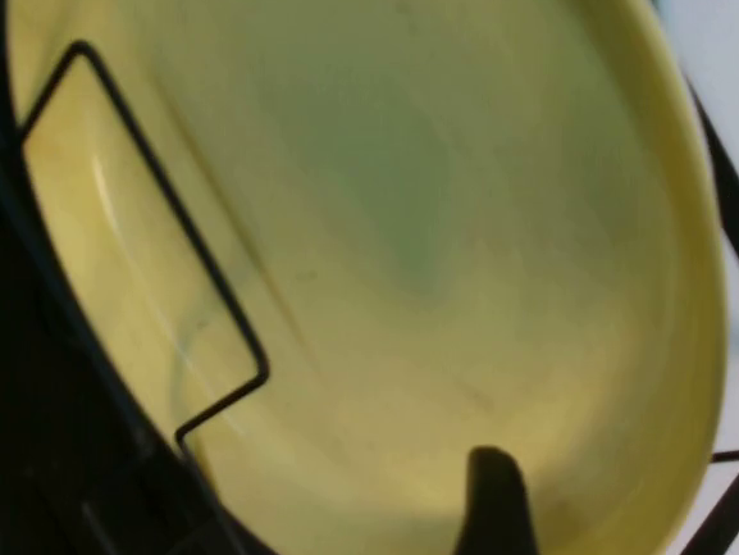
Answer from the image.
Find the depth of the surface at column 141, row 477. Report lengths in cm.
approximately 26.9 cm
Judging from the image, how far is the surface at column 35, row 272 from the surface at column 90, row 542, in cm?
approximately 9.2 cm
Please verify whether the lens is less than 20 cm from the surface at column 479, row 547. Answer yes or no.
yes
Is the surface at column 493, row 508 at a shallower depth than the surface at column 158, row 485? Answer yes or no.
yes
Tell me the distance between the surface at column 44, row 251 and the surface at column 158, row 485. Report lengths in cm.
approximately 9.0 cm
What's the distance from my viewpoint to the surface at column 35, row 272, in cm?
approximately 26.3 cm
